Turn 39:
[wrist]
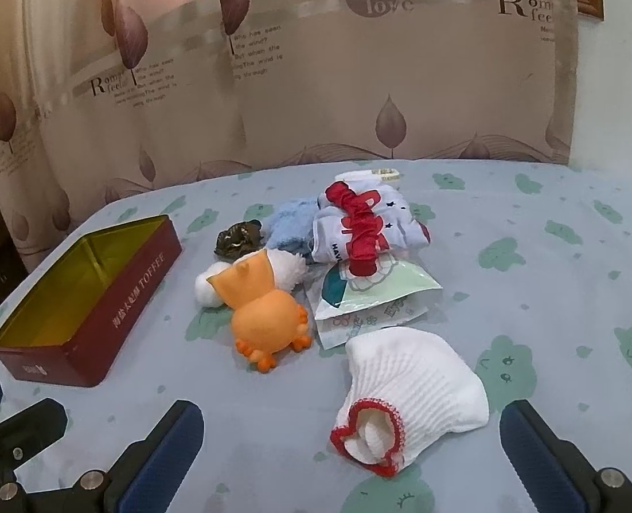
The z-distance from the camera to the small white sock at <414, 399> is 0.16m.
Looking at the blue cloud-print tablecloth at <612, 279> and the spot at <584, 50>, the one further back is the spot at <584, 50>.
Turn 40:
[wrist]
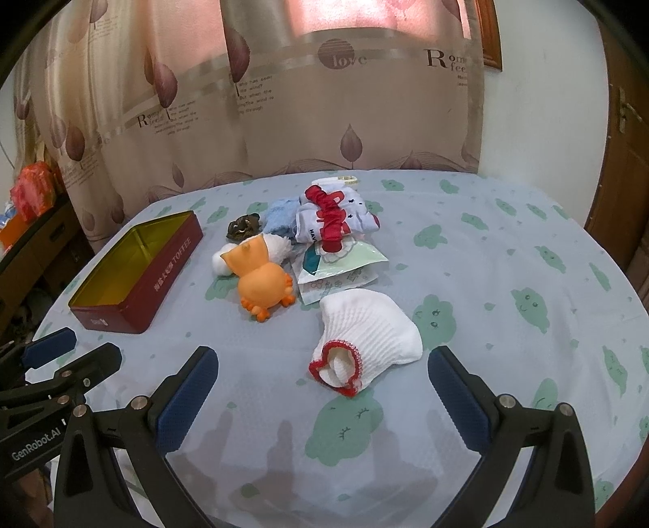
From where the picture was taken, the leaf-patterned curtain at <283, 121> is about 0.49m away.
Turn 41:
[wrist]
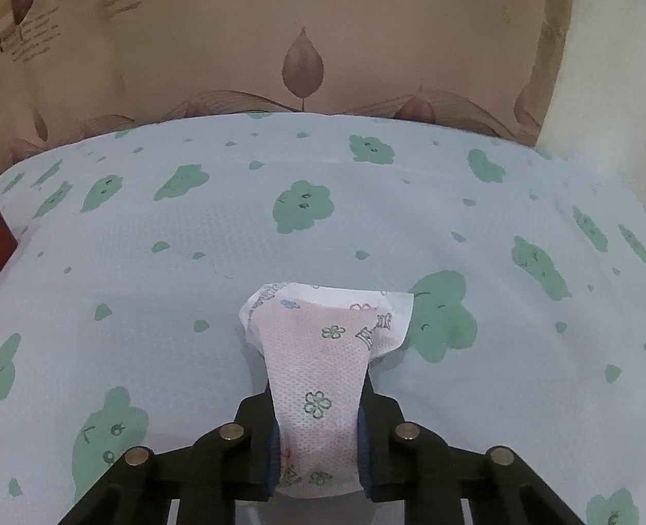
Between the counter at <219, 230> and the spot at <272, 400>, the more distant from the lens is the counter at <219, 230>.
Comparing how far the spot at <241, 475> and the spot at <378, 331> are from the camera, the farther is the spot at <378, 331>.
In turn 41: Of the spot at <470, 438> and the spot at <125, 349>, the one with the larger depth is the spot at <125, 349>.
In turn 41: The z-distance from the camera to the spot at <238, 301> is 0.17m.
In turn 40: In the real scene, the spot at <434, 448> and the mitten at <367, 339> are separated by 0.10m, point to point.
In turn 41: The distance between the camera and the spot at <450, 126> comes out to 0.36m.
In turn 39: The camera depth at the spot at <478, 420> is 0.17m.
